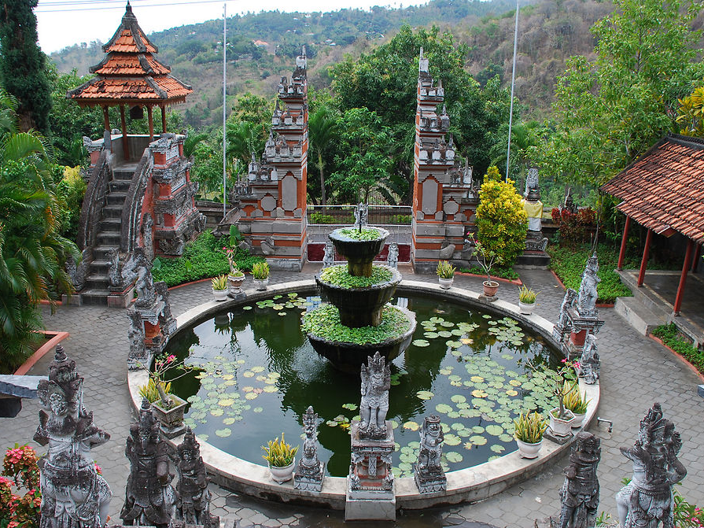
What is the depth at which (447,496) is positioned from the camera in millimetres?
8259

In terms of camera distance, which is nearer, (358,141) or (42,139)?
(42,139)

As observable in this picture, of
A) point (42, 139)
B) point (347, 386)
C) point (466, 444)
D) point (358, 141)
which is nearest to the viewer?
point (466, 444)

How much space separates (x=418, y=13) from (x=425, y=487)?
69.4m

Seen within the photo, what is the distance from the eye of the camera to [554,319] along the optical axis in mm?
14339

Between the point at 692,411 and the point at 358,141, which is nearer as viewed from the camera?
the point at 692,411

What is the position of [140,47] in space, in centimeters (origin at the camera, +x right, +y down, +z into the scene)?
(-587, -600, 1656)

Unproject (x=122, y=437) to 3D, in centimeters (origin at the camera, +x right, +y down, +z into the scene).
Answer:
(-371, 281, 965)

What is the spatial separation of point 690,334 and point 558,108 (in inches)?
334

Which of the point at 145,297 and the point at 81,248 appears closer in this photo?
the point at 145,297

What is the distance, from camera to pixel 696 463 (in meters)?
9.27

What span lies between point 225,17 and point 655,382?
1791cm

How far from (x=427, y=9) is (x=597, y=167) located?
58.7 m

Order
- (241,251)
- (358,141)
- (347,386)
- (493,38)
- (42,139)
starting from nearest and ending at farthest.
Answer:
(347,386) → (42,139) → (241,251) → (358,141) → (493,38)

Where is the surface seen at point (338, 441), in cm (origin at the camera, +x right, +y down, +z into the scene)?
(-22, 289, 971)

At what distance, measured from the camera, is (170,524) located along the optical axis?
234 inches

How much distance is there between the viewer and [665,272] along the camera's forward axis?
1627 centimetres

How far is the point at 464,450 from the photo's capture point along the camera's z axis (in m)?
9.45

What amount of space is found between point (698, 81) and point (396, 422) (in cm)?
1432

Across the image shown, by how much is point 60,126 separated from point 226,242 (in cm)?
1114

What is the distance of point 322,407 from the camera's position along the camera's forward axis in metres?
10.7

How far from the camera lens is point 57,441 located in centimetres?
527

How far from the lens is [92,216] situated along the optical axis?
1569cm
